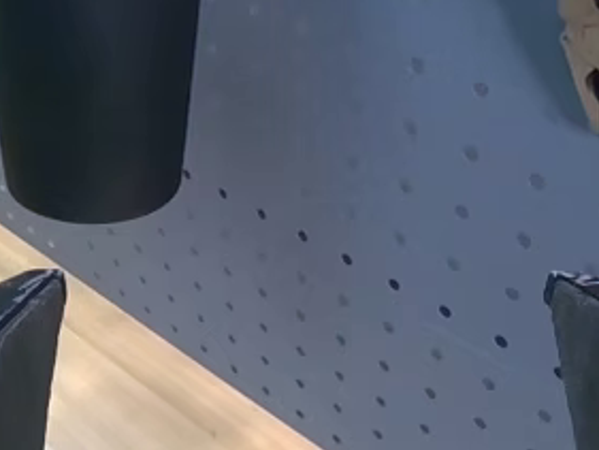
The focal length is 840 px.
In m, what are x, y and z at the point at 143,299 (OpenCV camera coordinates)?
(-0.093, 0.044, 0.500)

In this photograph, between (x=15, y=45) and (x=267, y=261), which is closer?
(x=15, y=45)

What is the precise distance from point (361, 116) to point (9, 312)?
0.744 ft

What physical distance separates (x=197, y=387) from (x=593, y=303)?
0.388m

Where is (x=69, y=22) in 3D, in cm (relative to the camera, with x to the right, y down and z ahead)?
(-6.4, -5.7, 23.4)

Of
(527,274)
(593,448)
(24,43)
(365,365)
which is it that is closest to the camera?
(593,448)

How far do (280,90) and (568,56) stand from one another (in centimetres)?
13.2

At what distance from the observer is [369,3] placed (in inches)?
11.42

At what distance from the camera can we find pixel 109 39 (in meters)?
0.239

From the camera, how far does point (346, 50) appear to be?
0.306 meters

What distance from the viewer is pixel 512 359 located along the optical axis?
1.064 feet

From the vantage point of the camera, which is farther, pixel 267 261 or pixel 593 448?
pixel 267 261

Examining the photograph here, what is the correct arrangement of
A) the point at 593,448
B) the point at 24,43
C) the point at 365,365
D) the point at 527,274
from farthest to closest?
the point at 365,365
the point at 527,274
the point at 24,43
the point at 593,448

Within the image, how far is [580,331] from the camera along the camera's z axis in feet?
0.378

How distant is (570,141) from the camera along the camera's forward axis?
26.5cm

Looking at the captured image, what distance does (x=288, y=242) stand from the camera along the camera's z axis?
381 mm

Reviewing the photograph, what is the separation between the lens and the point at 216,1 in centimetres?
33.9

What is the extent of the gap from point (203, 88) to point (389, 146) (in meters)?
0.098

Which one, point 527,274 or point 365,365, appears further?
point 365,365

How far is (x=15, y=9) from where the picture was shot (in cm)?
23.5

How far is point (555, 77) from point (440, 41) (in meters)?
0.040

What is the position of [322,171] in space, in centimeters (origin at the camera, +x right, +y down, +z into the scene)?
(0.9, -2.2, 34.5)

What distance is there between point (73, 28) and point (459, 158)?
137mm
